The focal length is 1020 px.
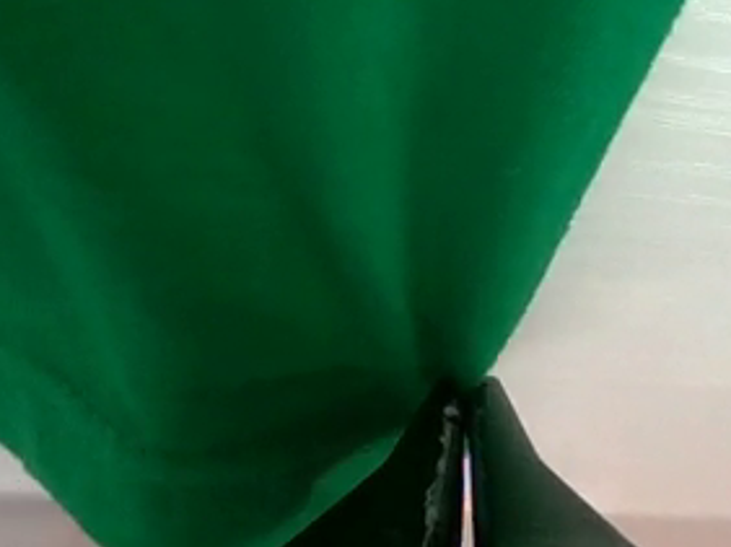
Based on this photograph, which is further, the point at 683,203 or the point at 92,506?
the point at 92,506

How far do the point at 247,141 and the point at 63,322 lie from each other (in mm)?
41

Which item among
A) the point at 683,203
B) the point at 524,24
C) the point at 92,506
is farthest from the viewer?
the point at 92,506

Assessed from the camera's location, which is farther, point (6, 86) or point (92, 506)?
point (92, 506)

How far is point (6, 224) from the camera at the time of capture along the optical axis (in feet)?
0.425

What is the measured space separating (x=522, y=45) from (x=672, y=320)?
2.25 inches

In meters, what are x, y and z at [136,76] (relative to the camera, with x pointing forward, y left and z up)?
(0.115, 0.025, 0.022)

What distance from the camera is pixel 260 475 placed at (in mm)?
158

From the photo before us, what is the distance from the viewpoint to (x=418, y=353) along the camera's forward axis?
14.3cm

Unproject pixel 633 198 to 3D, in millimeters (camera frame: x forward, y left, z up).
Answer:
(131, -35, 10)

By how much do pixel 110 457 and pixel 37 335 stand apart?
2.5cm

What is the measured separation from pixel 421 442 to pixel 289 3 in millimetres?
50

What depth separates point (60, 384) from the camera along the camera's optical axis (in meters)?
0.150

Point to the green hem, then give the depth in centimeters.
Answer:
(123, 454), 15.8 centimeters

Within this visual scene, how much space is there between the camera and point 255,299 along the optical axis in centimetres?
13.6

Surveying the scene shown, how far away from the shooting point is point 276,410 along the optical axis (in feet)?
0.495

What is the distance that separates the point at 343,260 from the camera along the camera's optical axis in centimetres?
13.1

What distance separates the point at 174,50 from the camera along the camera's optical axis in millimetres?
113
